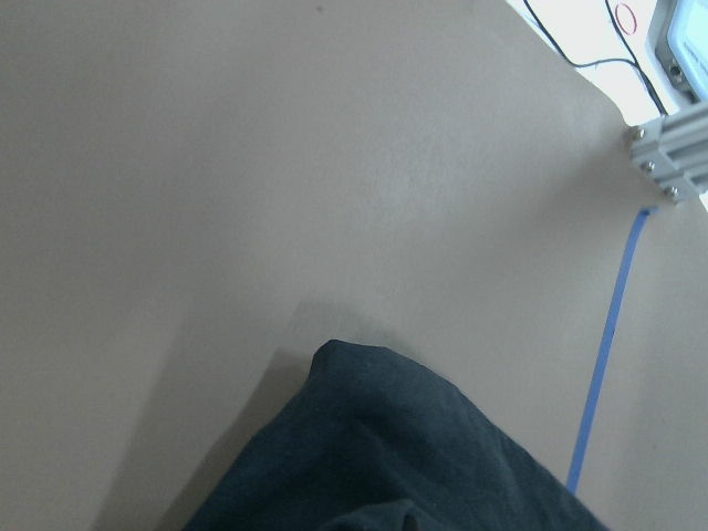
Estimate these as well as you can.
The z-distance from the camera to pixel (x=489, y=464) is 26.9 cm.
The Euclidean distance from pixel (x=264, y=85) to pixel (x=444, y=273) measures 14.2 cm.
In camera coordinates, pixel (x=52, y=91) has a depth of 21.5 cm.
